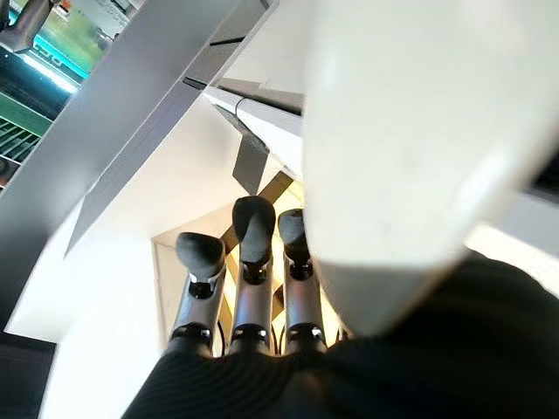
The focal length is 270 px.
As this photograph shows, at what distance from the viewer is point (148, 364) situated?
770 mm

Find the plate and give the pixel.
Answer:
(393, 130)

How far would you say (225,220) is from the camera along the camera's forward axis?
1.347 m
